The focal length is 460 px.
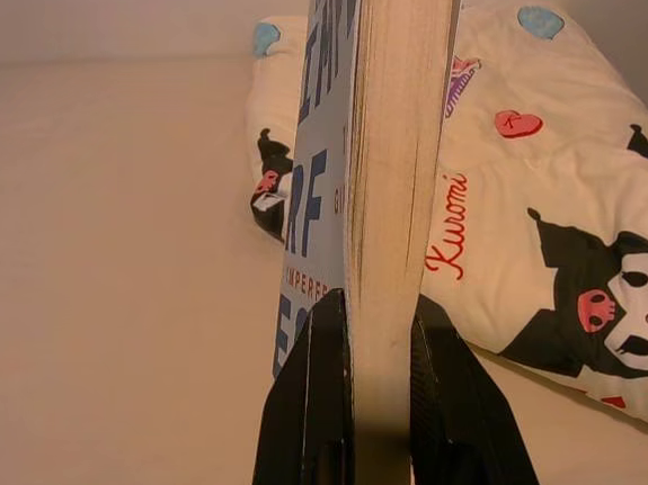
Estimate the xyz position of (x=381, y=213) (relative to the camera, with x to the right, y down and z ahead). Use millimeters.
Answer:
(10, -5, 82)

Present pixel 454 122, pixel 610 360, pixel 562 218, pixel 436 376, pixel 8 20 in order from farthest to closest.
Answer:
1. pixel 8 20
2. pixel 454 122
3. pixel 562 218
4. pixel 610 360
5. pixel 436 376

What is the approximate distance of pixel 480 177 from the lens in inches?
23.01

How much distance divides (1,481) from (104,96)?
0.672m

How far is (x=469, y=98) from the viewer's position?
78.3 cm

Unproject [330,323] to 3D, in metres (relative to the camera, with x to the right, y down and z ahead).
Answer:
(0.001, 0.015, 0.084)

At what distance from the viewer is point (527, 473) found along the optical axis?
6.3 cm

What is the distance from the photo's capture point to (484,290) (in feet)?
1.566

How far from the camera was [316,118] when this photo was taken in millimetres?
157

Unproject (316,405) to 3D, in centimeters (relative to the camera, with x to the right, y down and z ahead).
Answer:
(-0.1, 2.4, 6.8)

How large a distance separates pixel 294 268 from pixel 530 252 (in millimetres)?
393

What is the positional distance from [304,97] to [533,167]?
0.511m

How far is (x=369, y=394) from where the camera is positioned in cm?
7.9

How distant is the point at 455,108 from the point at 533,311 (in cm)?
42.8

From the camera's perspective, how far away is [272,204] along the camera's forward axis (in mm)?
581

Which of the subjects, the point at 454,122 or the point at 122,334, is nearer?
the point at 122,334

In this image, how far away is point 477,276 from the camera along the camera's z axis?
19.10 inches

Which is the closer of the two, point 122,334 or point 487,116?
point 122,334

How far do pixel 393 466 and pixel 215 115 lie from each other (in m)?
0.800

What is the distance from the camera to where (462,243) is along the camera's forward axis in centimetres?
50.8

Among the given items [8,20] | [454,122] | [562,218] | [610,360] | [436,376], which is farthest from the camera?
[8,20]

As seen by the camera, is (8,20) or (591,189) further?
(8,20)

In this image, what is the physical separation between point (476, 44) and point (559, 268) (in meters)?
0.568
